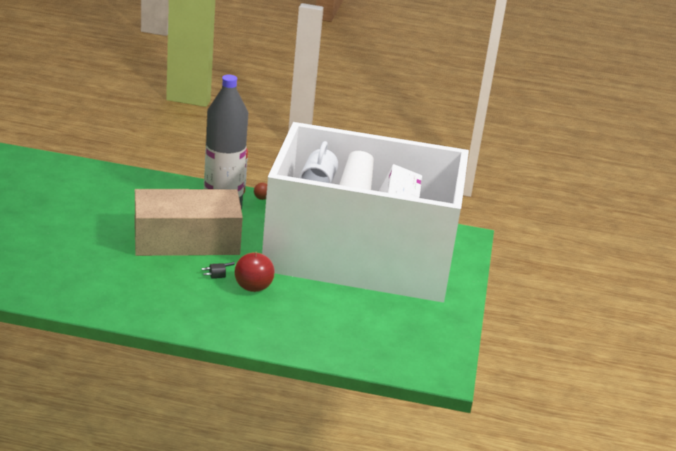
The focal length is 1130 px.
<question>When you look at this photo, can you tell me which of the two, the ball at pixel (260, 191) or the spot at (551, 205), is positioned farther away from the camera that took it? Tell me briefly.</question>
<answer>It's the spot at (551, 205).</answer>
<question>Which is closer to where the photo was taken from, the plug at pixel (216, 270) or the spot at (570, 6)? Tell me briefly.</question>
<answer>It's the plug at pixel (216, 270).</answer>
<question>How far does the camera sit from the box at pixel (187, 222)? Tell me briefly.</question>
<answer>Somewhere near 2.31 m.</answer>
<question>distance camera the bottle at pixel (226, 140)
Tell me briefly.</question>
<answer>2.41 m, roughly.</answer>
<question>what is distance of the spot at (301, 261) to the camera
Tell me briefly.</question>
<answer>It's roughly 2.30 m from the lens.</answer>
<question>distance the spot at (466, 201) and the bottle at pixel (226, 140)
Tell me briefly.</question>
<answer>The distance is about 1.71 m.</answer>
<question>Check whether the distance from the camera to the spot at (466, 201) exceeds 2 m. Answer yes or no.</question>
<answer>yes</answer>
